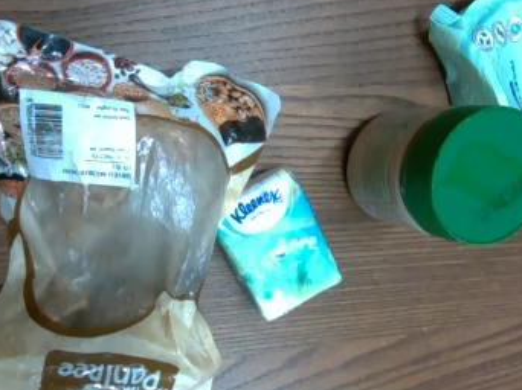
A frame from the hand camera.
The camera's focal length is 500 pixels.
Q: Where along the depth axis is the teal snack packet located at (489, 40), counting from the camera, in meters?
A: 0.278 m
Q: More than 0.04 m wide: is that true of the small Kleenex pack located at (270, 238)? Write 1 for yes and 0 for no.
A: 1
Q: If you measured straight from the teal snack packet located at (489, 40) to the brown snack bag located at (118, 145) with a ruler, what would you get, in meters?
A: 0.219 m
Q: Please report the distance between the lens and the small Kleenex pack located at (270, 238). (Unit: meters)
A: 0.275 m
